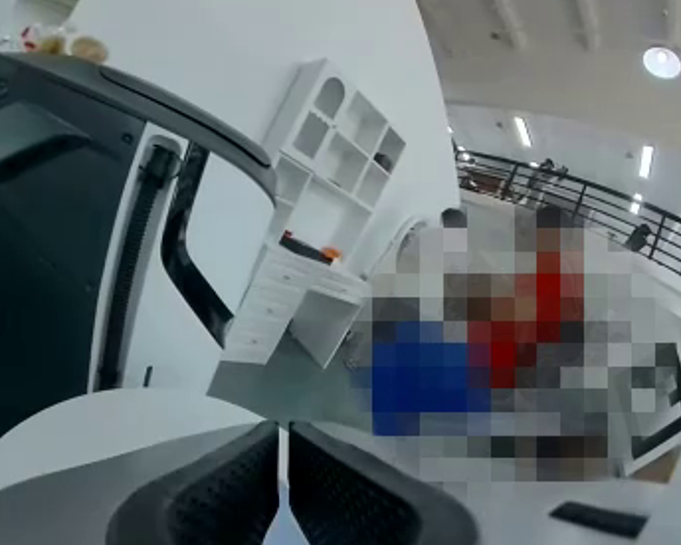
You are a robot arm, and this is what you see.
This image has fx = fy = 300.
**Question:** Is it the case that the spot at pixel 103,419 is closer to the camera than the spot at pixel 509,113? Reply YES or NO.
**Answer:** YES

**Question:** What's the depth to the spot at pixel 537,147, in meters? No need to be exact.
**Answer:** About 5.2 m

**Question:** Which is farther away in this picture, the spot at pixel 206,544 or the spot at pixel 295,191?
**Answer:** The spot at pixel 295,191

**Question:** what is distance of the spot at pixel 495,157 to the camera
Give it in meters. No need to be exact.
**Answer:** About 5.4 m

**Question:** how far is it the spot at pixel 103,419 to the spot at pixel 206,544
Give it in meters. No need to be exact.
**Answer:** About 0.3 m

